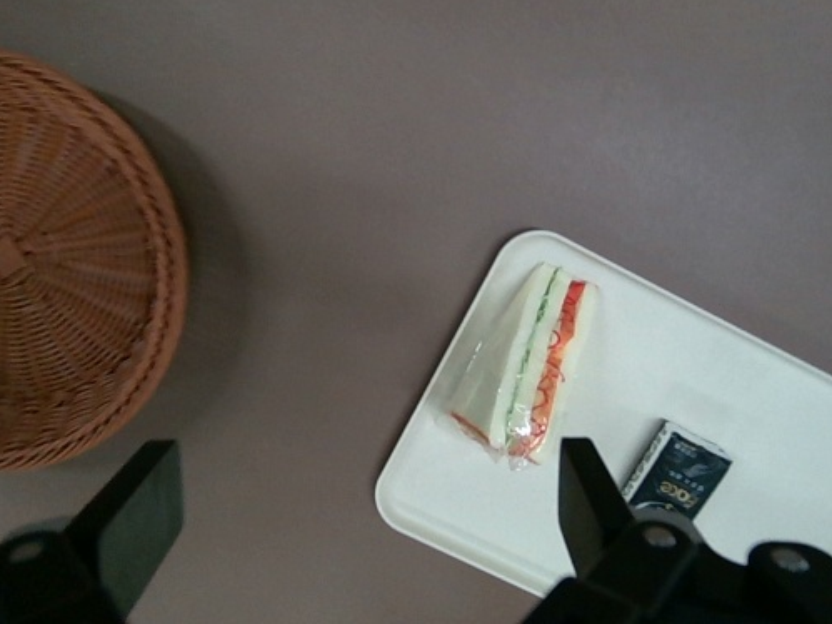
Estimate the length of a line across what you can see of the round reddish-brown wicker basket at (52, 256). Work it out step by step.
True size ≈ 26.8 cm
Edges: (51, 69), (51, 462)
Size in the image = 462 − 69 = 393 px
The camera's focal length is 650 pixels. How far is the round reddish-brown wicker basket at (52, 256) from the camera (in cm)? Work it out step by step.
Distance from the camera = focal length × true size / size in the image = 650 × 26.8 / 393 = 44.3 cm
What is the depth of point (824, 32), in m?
0.46
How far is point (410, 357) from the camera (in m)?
0.50
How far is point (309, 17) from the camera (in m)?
0.46
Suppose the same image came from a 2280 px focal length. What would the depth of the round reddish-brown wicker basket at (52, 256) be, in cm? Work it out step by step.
Distance from the camera = focal length × true size / size in the image = 2280 × 26.8 / 393 = 155.5 cm
